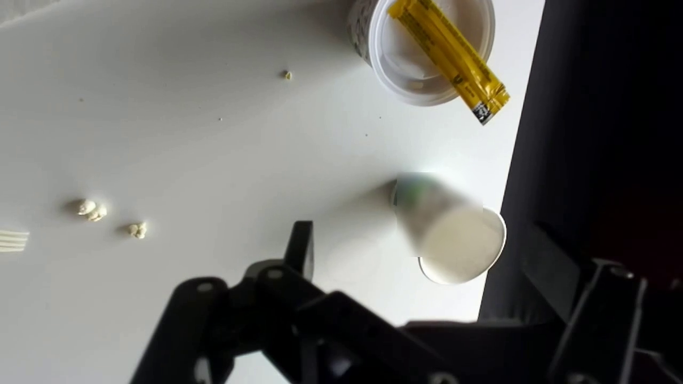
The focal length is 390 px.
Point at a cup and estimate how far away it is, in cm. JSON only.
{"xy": [456, 231], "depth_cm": 36.3}
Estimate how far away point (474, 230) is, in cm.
36.8
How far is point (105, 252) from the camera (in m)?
0.393
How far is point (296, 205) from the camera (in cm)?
42.7
